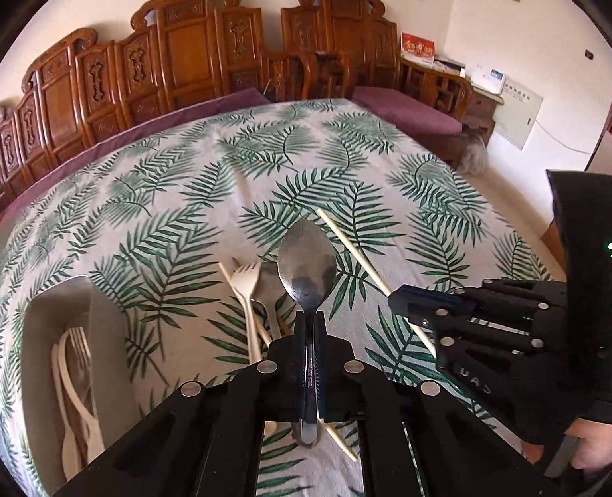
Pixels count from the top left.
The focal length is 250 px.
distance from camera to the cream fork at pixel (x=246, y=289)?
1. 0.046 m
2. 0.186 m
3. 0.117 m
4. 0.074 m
2.
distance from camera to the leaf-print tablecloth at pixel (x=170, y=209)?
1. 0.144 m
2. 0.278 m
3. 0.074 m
2.
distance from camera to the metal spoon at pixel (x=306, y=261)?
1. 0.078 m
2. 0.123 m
2.
